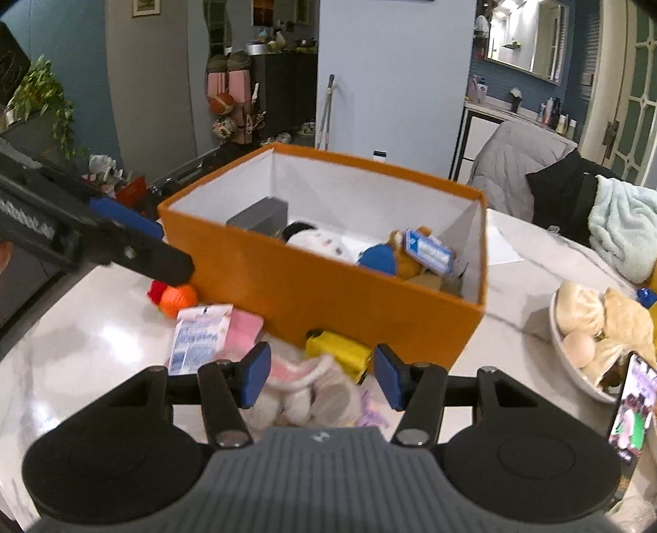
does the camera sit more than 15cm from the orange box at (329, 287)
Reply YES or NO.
YES
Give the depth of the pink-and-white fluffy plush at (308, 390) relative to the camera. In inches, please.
7.0
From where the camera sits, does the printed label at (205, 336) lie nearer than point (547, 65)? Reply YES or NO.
YES
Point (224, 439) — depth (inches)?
2.2
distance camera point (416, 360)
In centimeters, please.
22.7
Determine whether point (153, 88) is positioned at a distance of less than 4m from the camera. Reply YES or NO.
YES
